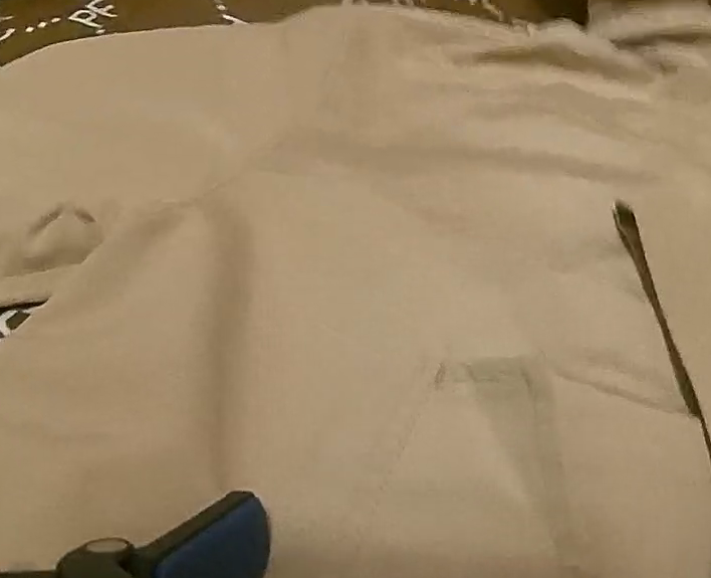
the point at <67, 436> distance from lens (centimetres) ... 15.5
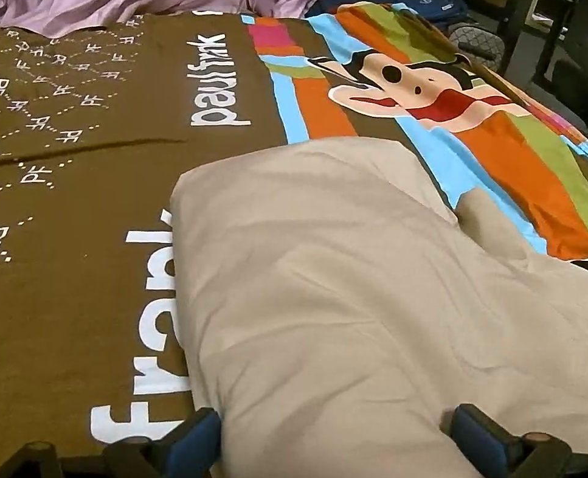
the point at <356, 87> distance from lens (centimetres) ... 67.3
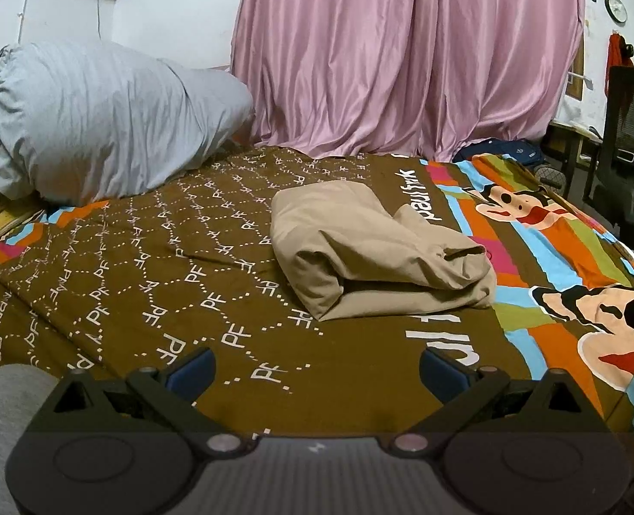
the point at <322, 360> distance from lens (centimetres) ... 28.2
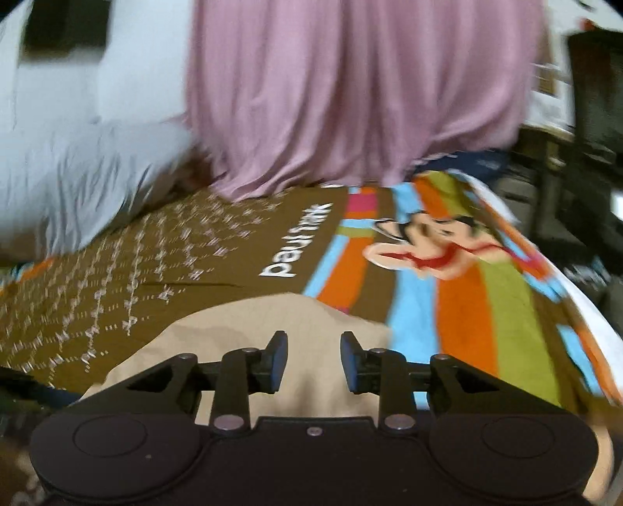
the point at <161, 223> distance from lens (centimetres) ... 80.5
